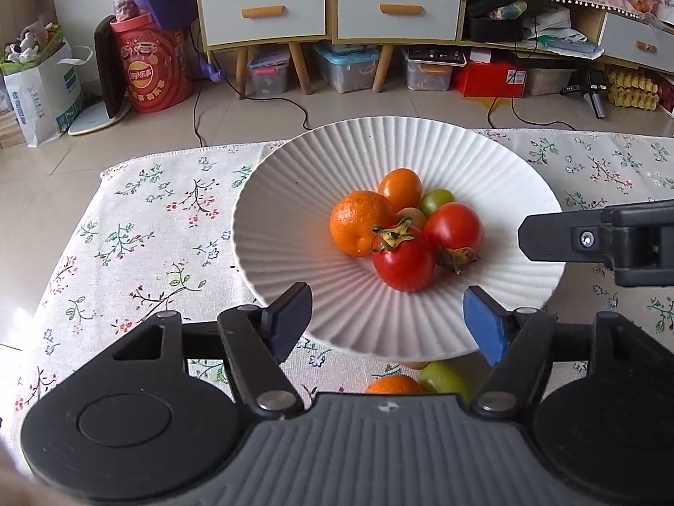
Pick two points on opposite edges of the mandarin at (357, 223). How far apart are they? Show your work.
Actual size ≈ 4.1 cm
Edge pixels: (338, 248), (381, 194)
Size in pixels = √((381 − 338)² + (248 − 194)²) = 69 px
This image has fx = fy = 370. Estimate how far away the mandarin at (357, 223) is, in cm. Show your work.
Distance = focal length × actual size ÷ size in pixels = 370 × 4.1 ÷ 69 = 22.0 cm
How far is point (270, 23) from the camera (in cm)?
92.5
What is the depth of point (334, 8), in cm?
92.6
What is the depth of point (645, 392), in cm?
5.1
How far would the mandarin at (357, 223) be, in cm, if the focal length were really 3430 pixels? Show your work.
Distance = focal length × actual size ÷ size in pixels = 3430 × 4.1 ÷ 69 = 203.8 cm
